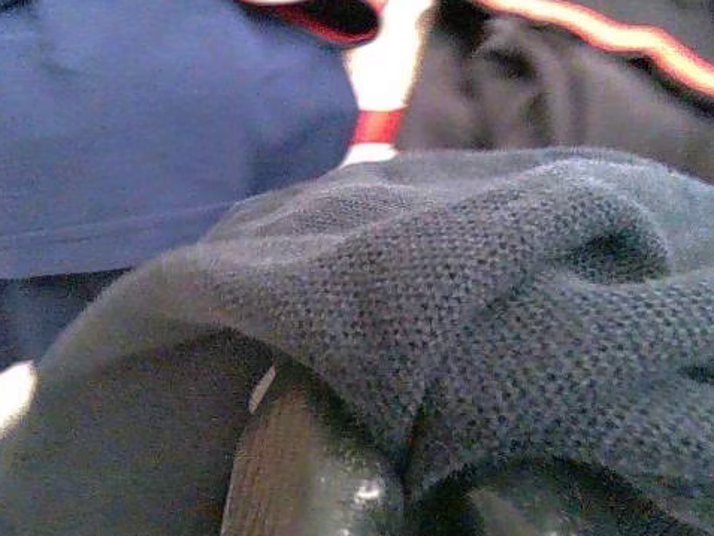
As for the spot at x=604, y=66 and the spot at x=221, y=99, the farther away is the spot at x=604, y=66.
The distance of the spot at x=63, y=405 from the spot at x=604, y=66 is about 24.7cm.
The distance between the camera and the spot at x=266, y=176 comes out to 21.7cm.
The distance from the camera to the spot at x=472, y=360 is 5.7cm.
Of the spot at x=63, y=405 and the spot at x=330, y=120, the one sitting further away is the spot at x=330, y=120.
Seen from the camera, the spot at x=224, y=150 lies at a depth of 20.7cm.
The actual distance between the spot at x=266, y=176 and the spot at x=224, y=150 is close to 1.8cm.
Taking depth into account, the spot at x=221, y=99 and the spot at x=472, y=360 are 17.7cm apart.
